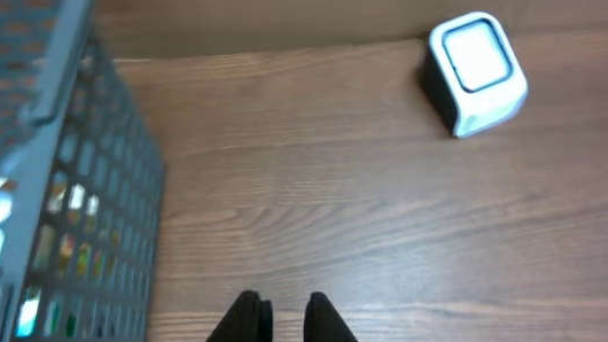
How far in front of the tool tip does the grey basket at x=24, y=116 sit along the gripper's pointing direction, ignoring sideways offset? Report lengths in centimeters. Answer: 13.3
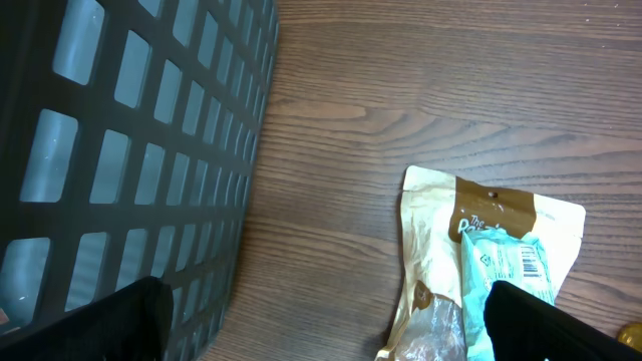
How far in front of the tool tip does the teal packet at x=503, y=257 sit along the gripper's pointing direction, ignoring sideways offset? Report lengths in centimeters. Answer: 12.5
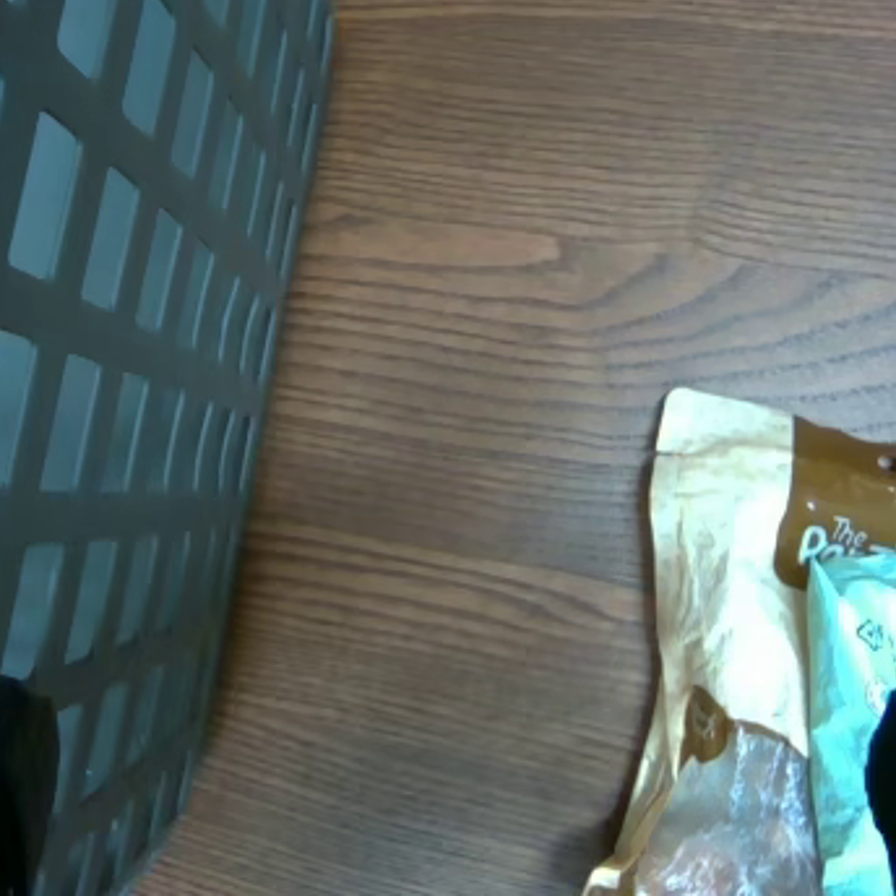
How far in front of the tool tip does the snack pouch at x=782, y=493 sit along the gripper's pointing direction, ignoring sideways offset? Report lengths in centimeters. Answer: 16.5
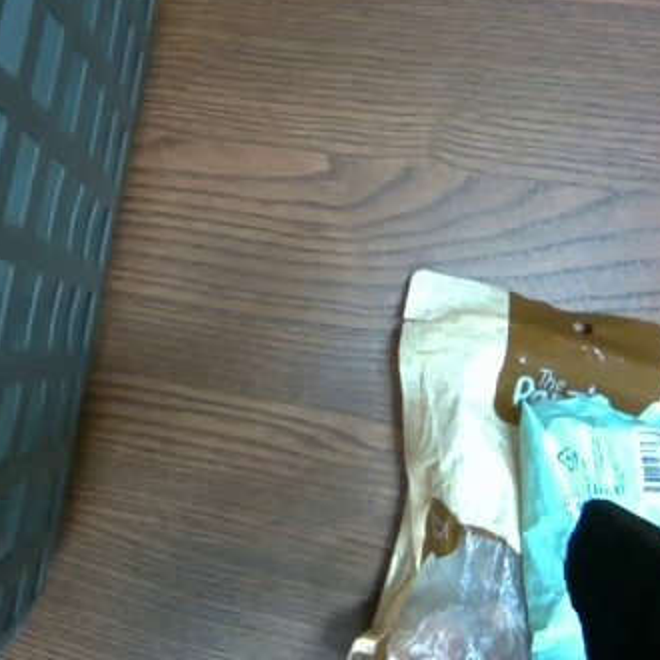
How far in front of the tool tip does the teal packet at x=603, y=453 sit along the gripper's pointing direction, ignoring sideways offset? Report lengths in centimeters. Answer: 12.5
